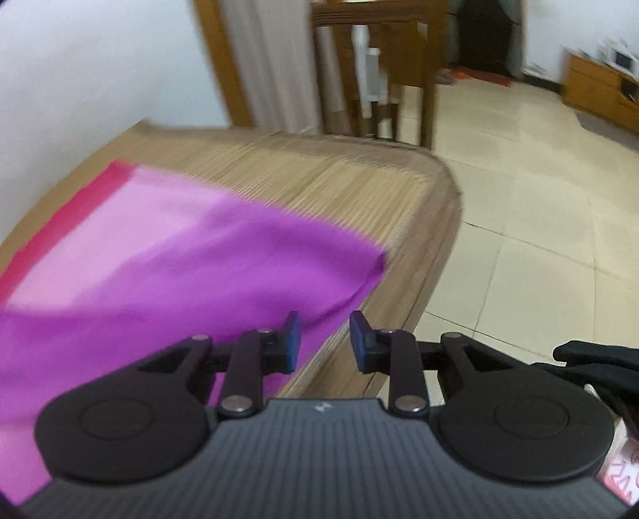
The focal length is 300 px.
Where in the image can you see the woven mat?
[320,176]

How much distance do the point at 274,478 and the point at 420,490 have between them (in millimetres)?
24

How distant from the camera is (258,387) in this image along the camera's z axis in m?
0.069

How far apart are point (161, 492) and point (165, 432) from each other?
1.6cm

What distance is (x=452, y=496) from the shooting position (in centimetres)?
3.5

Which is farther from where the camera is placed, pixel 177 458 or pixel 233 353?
pixel 233 353

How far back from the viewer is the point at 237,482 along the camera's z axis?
0.129 feet

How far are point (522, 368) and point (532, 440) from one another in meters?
0.028

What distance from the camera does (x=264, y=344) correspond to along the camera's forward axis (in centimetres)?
9.8

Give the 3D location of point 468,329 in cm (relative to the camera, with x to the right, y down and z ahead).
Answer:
(44.5, 16.7, 83.9)

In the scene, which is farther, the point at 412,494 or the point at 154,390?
the point at 154,390

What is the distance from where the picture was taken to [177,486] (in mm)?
36

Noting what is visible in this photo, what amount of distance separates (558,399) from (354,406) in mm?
52

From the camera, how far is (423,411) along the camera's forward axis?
58mm

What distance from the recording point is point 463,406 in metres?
0.057

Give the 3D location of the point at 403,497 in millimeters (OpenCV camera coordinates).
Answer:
(12, 35, 37)

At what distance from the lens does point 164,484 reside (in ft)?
0.118

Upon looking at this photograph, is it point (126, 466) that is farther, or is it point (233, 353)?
point (233, 353)
